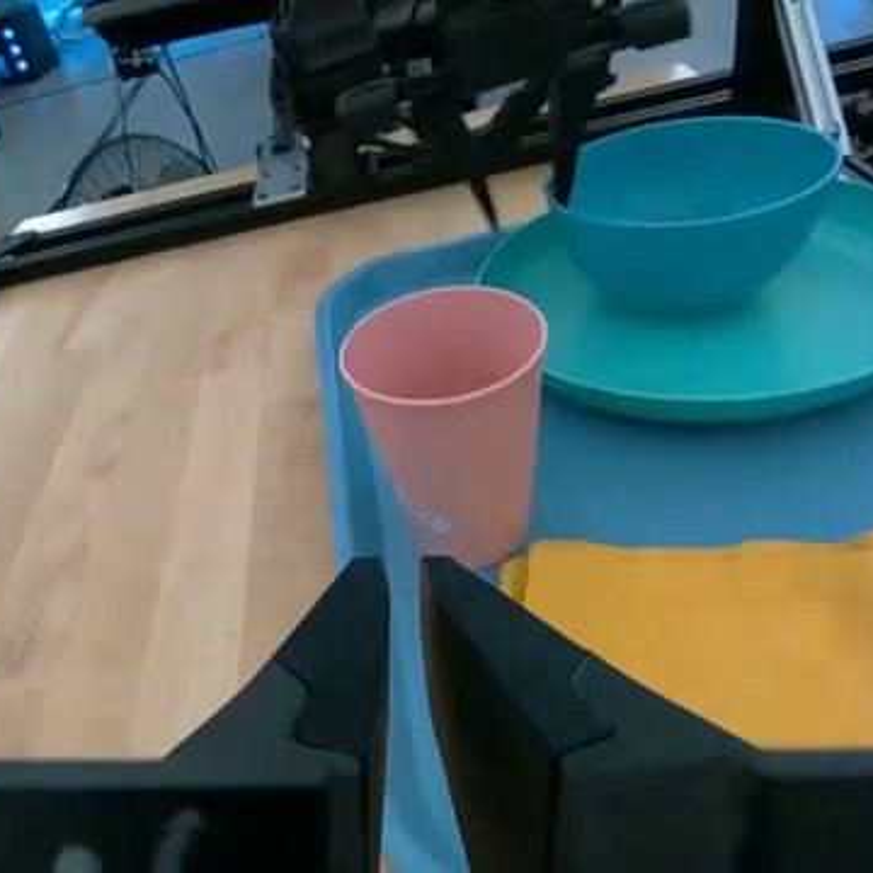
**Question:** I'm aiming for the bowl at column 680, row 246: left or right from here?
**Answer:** Right, I think.

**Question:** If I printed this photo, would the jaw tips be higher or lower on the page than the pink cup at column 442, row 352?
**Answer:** The jaw tips are lower in the photo.

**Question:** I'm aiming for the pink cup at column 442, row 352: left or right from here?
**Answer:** Right, I think.

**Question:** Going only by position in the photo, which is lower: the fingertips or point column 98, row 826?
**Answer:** In the photo, point column 98, row 826 appears lower than the fingertips.

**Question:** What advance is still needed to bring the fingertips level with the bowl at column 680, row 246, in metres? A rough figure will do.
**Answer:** 0.31 m.

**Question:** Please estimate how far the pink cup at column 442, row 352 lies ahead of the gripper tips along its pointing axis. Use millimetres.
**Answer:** 249 mm along the approach axis.

